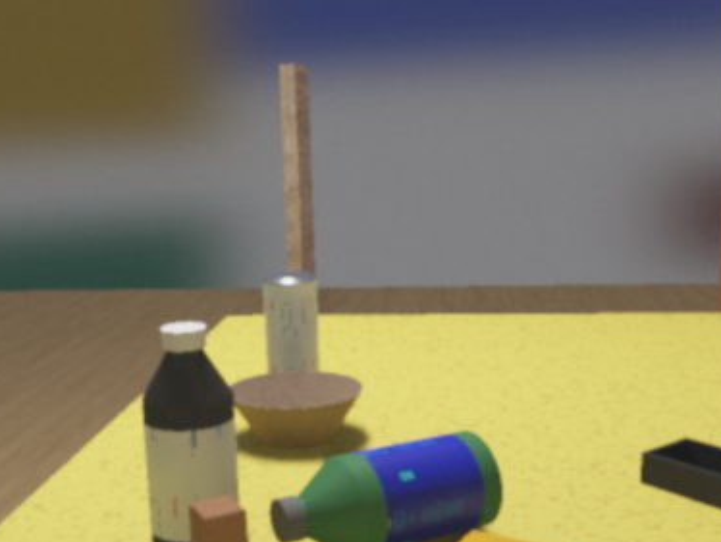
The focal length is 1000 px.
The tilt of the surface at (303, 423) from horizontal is 57°.
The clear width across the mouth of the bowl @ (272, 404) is 0.122 metres.
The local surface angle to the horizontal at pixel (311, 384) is 58°.
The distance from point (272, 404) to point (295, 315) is 0.089 metres.
